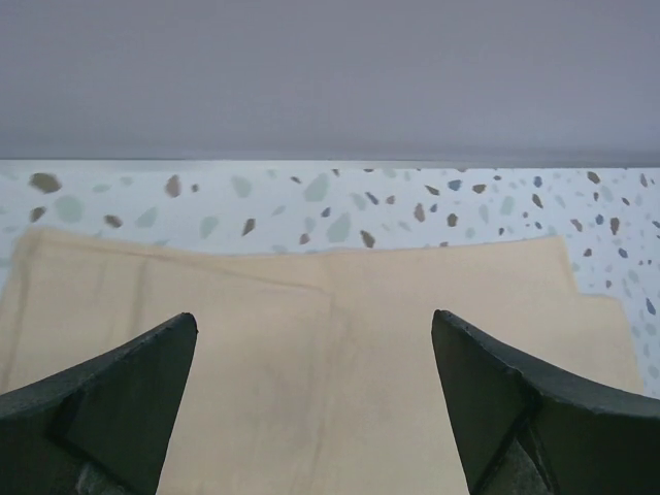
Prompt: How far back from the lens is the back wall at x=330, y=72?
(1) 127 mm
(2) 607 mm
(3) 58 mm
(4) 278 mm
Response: 4

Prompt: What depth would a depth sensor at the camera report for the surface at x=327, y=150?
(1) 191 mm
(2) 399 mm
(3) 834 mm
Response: 2

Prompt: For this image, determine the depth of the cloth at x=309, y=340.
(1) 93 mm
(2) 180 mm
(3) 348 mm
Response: 3

